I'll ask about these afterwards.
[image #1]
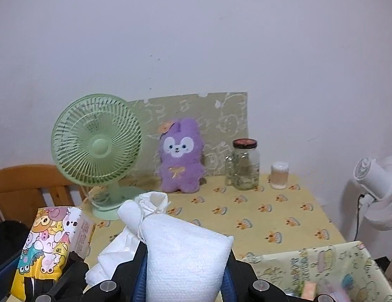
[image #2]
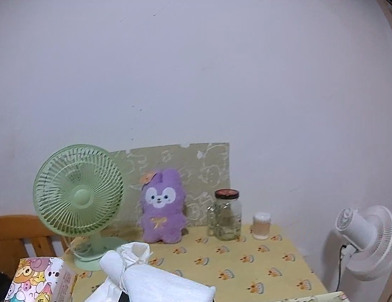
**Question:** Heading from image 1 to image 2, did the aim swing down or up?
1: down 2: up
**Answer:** 2

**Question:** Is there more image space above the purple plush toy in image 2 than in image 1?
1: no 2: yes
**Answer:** 2

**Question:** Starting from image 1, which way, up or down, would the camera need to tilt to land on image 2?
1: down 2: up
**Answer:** 2

